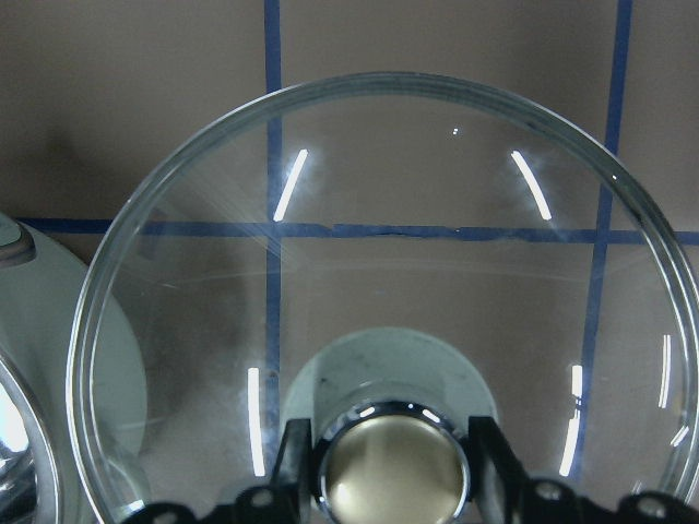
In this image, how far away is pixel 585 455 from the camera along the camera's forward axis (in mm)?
384

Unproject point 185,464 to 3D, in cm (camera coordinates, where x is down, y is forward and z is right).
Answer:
(13.8, 34.7, -11.4)

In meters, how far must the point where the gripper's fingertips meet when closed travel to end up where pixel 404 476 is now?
0.026

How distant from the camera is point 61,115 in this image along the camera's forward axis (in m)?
0.336

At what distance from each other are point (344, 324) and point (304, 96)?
8.17 inches

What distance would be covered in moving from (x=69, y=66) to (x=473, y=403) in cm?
33.2

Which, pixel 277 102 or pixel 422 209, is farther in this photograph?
pixel 422 209

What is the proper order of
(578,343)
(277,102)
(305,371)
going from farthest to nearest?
1. (578,343)
2. (277,102)
3. (305,371)

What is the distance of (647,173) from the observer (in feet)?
1.181

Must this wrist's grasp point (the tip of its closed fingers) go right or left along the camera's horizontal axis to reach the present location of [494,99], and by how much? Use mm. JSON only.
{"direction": "right", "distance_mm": 42}

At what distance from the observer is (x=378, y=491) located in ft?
0.441

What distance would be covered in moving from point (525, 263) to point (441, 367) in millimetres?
233

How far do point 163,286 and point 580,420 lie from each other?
32.0 centimetres

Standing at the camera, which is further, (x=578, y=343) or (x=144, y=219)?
(x=578, y=343)

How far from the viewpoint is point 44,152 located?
33.9 cm

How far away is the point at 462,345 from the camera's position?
1.221 feet

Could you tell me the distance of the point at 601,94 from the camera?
0.350 metres

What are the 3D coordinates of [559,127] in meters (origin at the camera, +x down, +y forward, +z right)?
(-0.051, 0.190, 0.078)

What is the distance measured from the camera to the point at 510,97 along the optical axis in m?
0.190

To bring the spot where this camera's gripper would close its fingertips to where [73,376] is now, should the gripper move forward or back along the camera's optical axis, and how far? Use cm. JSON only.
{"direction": "forward", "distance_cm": 3.4}

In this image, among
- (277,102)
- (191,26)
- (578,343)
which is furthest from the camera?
(578,343)

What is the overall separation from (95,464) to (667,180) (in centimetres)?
39.0

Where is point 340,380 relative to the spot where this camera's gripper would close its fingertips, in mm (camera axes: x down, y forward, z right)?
(-23, -7, -15)

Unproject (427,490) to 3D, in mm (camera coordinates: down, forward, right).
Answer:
(60, 135, 20)

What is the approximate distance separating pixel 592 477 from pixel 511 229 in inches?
7.83

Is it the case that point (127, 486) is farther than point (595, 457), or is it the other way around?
point (595, 457)

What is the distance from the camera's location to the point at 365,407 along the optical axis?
0.139 m
